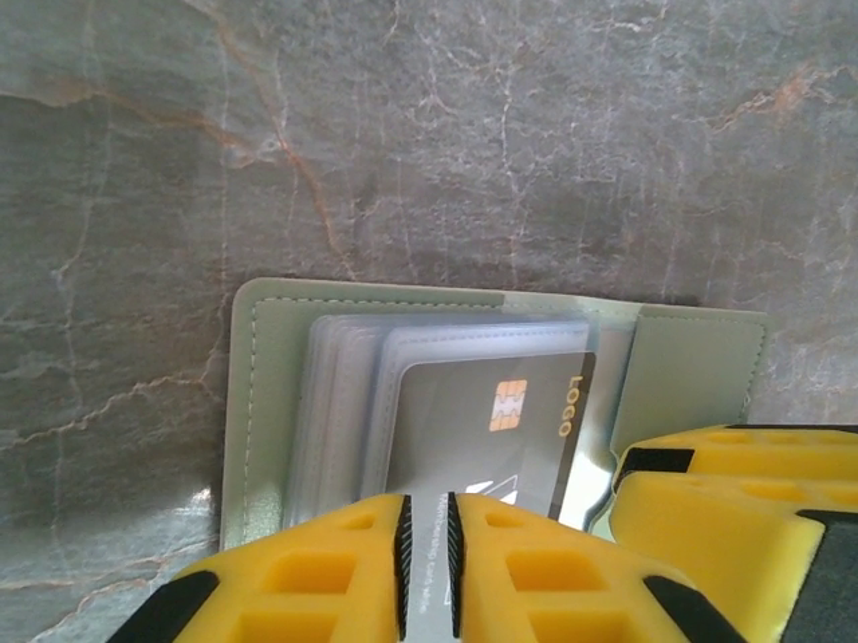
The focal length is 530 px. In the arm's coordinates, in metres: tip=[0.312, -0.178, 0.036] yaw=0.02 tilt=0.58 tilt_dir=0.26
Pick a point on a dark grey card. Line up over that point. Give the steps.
Dark grey card: at (469, 429)
Going straight down, the gripper lands at: (404, 492)
Gap right in the picture: about 0.015 m
Gap up in the picture: about 0.009 m
Picture right, in the arm's axes = (cos(yaw), sin(yaw)) = (cos(0.02), sin(0.02)) = (1.000, 0.020)
Picture up, in the arm's axes = (-sin(yaw), cos(yaw)) = (-0.020, 1.000)
Move = gap right * picture right + gap up * picture up = 0.015 * (1.000, 0.020) + 0.009 * (-0.020, 1.000) = (0.015, 0.009) m
New position = tip + move = (0.312, -0.178) + (0.015, 0.009) = (0.327, -0.169) m
Length of the move = sqrt(0.015^2 + 0.009^2) = 0.017 m
Already lined up (within 0.02 m)? 0.017 < 0.02, so yes
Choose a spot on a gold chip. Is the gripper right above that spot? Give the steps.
Gold chip: at (510, 399)
Going straight down, the gripper lands at: (404, 492)
Gap right in the picture: about 0.025 m
Gap up in the picture: about 0.012 m
Picture right, in the arm's axes = (cos(yaw), sin(yaw)) = (cos(0.02), sin(0.02)) = (1.000, 0.020)
Picture up, in the arm's axes = (-sin(yaw), cos(yaw)) = (-0.020, 1.000)
Move = gap right * picture right + gap up * picture up = 0.025 * (1.000, 0.020) + 0.012 * (-0.020, 1.000) = (0.025, 0.013) m
New position = tip + move = (0.312, -0.178) + (0.025, 0.013) = (0.337, -0.165) m
Length of the move = sqrt(0.025^2 + 0.013^2) = 0.028 m
Lined up (within 0.02 m)? 0.028 >= 0.02, so no
